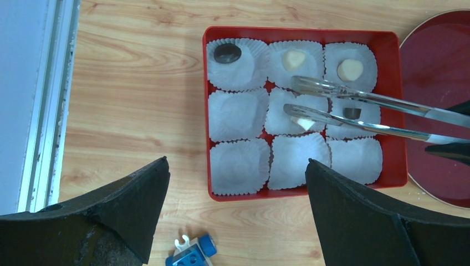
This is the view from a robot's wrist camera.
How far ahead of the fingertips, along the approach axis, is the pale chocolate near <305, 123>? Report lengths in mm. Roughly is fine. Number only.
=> 134
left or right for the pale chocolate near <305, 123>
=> right
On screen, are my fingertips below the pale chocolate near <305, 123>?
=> yes
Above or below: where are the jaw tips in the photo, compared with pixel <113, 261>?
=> above
